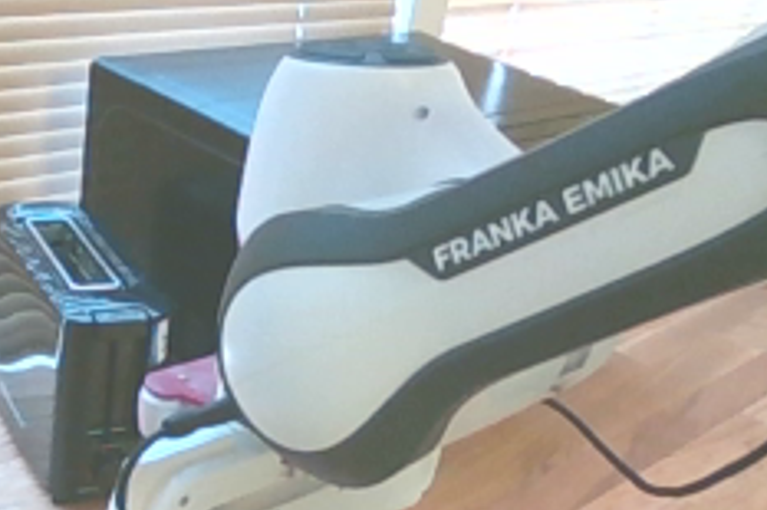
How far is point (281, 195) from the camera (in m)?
0.546
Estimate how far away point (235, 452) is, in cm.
58.3
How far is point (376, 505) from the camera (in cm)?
67.8
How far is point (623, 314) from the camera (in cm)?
38.5
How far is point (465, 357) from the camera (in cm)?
41.2
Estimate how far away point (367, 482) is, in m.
0.458
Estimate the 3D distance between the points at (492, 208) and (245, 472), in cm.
23.0
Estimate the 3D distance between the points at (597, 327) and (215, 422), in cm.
23.2
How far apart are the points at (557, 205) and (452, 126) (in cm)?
14.5
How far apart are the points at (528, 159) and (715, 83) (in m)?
0.060
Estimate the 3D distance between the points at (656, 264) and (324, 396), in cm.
12.0
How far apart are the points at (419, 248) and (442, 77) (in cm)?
14.4
